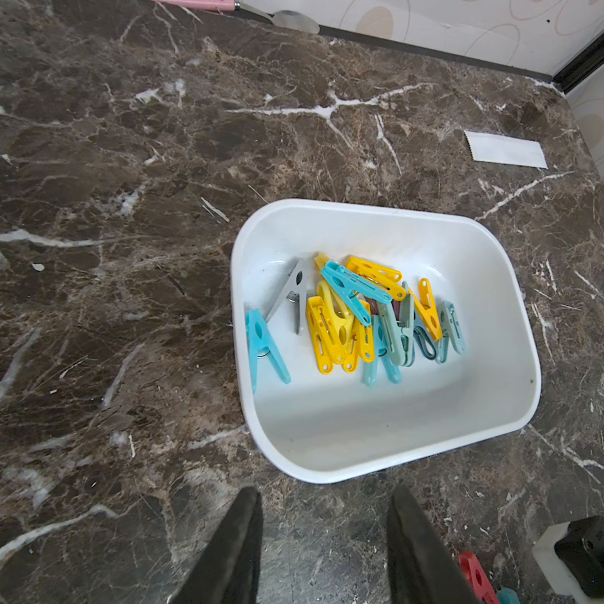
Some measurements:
If the gripper moves 9.3 centimetres in the direction it points, is it still short of the white storage box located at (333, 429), or not? Answer yes or no.
Answer:
yes
If the gripper moves 10 centimetres in the direction it points, is it still short of the teal clothespin located at (257, 332), or not? Answer yes or no.
Answer:
yes
Which direction, left or right, aligns the end effector with the teal clothespin located at (257, 332)?
Answer:
left
How far is the white storage box displaced sideways from the gripper fingers?
Answer:
right by 0.8 centimetres
